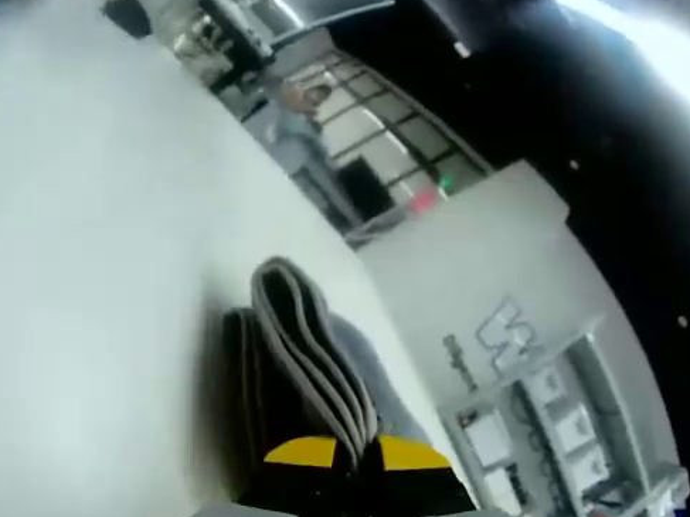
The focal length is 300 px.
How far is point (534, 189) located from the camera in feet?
8.469

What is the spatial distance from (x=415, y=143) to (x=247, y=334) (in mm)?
4603

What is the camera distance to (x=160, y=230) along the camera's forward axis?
0.177 metres

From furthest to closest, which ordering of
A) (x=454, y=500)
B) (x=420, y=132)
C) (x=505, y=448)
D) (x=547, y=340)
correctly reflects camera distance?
(x=420, y=132)
(x=547, y=340)
(x=505, y=448)
(x=454, y=500)

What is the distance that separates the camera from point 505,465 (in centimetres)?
181.6

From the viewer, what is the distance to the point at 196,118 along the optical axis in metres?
0.345

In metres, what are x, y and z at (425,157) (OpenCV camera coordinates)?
(1.151, -1.485, 4.091)

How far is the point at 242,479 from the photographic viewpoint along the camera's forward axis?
116 mm

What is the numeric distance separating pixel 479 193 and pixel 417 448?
3.089 m

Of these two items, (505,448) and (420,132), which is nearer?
(505,448)

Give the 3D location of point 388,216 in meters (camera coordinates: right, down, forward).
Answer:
(0.412, -0.406, 2.806)

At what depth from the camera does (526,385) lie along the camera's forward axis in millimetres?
1629

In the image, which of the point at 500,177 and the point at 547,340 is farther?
the point at 500,177

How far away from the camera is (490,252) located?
2.588 m

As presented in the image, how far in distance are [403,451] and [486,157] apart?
163.32 inches

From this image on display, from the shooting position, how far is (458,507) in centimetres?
5.5

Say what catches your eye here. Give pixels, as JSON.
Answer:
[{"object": "table", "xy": [48, 299]}]

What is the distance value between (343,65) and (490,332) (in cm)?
587.6
